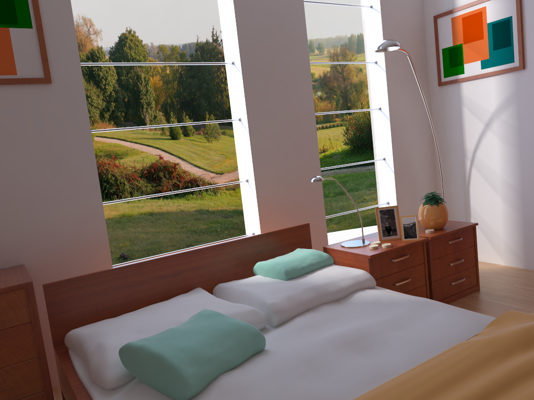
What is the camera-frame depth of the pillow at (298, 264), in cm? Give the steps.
Edge pixels: (255, 275), (323, 252)
True size across the line of sight ≈ 36.5 cm
Apparent size = sqrt((323 - 255)^2 + (275 - 252)^2) = 72 px
Focal length ≈ 460 px
Distance = focal length * true size / apparent size = 460 * 36.5 / 72 = 233.2 cm
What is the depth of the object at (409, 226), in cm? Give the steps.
Edge pixels: (409, 215), (409, 240)
True size across the line of sight ≈ 13.6 cm
Apparent size = 240 - 215 = 25 px
Distance = focal length * true size / apparent size = 460 * 13.6 / 25 = 250.2 cm
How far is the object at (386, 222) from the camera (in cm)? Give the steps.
Edge pixels: (386, 206), (391, 240)
True size across the line of sight ≈ 19.6 cm
Apparent size = sqrt((391 - 386)^2 + (240 - 206)^2) = 34 px
Distance = focal length * true size / apparent size = 460 * 19.6 / 34 = 265.2 cm
